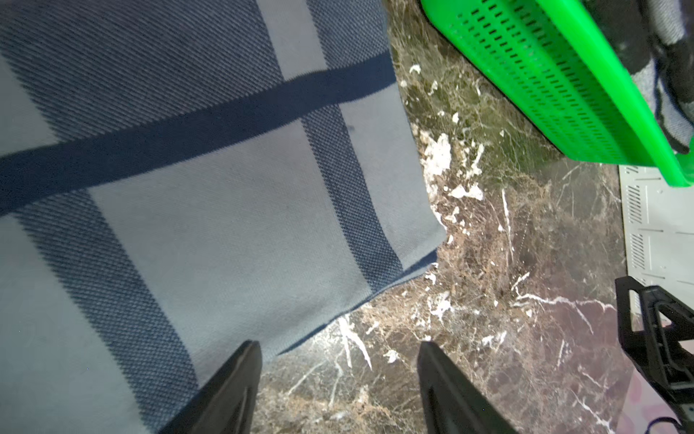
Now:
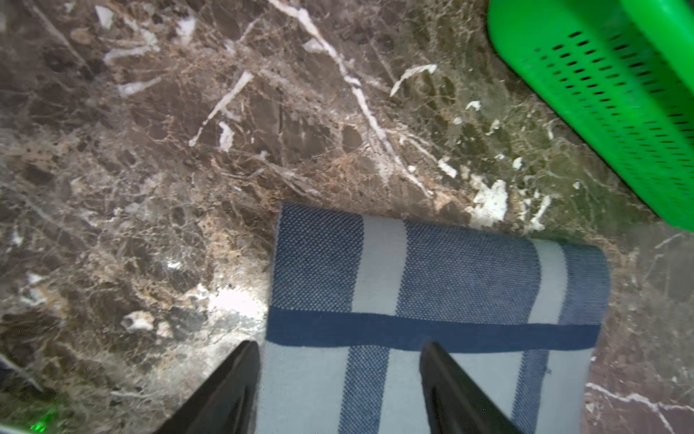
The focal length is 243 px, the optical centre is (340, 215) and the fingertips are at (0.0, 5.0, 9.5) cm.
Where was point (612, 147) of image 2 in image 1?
[524, 97]
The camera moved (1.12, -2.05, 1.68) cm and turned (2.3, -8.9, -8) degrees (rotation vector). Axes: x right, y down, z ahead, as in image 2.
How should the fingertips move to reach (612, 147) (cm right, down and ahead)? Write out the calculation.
Same point in image 1: (524, 97)
Lens distortion: small, but non-square pixels can throw off triangulation
Estimated depth ≈ 19.5 cm
Right of the camera ≈ 22.0 cm
Down from the camera ≈ -5.2 cm
Offset = (right, down, depth) − fingertips = (22.0, -5.2, 19.5) − (0.0, 5.0, 9.5) = (22.0, -10.2, 10.0) cm
Between the fingers? no
